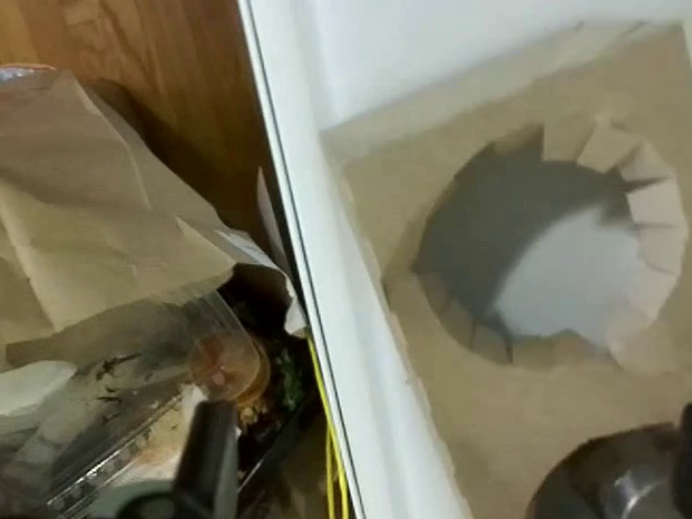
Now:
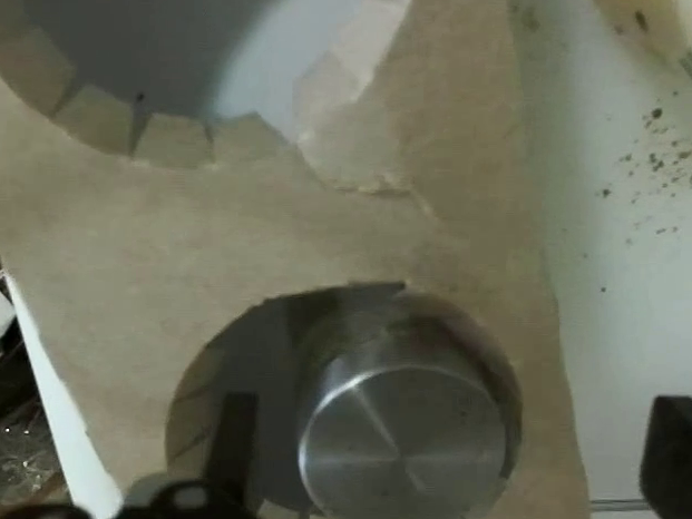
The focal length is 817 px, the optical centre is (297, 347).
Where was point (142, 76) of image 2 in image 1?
[449, 291]
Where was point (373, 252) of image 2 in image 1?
[655, 407]
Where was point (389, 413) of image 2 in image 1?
[673, 504]
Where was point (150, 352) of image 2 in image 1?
[517, 477]
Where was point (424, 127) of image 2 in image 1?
[686, 337]
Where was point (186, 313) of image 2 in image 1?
[541, 452]
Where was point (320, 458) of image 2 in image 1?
out of view
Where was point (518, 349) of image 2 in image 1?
out of view
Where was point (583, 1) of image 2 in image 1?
out of view
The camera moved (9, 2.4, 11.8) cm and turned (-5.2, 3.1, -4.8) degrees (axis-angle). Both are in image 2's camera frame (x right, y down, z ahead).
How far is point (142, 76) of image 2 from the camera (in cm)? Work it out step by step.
Same point in image 1: (449, 291)
Lens distortion: small
Corrected for the turn = (449, 291) rotated by (5.2, -3.1, 4.8) degrees = (412, 228)
Disparity in x = 412 - 142 = 270 px
Pixels from centre = 412 - 297 = 115 px
Depth = (focal length * move right - pixels from centre * move ahead) / disparity = (817 * 9 - 115 * 11.8) / 270 = (7353 - 1357) / 270 = 5996 / 270 = 22.2 cm
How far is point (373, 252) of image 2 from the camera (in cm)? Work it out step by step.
Same point in image 1: (655, 407)
Lens distortion: small
Corrected for the turn = (655, 407) rotated by (5.2, -3.1, 4.8) degrees = (599, 359)
Disparity in x = 599 - 373 = 226 px
Pixels from centre = 599 - 297 = 302 px
Depth = (focal length * move right - pixels from centre * move ahead) / disparity = (817 * 9 - 302 * 11.8) / 226 = (7353 - 3563.6) / 226 = 3789.4 / 226 = 16.8 cm
